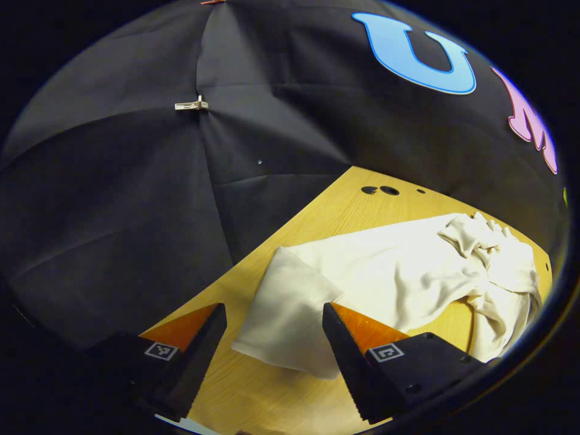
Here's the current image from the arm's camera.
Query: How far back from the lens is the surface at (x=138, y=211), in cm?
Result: 39.1 centimeters
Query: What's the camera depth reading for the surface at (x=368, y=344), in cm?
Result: 7.8 centimeters
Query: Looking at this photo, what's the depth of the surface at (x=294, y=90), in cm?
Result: 45.3 centimeters
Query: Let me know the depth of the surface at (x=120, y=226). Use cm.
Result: 35.7 centimeters
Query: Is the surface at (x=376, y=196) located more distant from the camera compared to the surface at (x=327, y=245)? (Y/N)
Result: Y
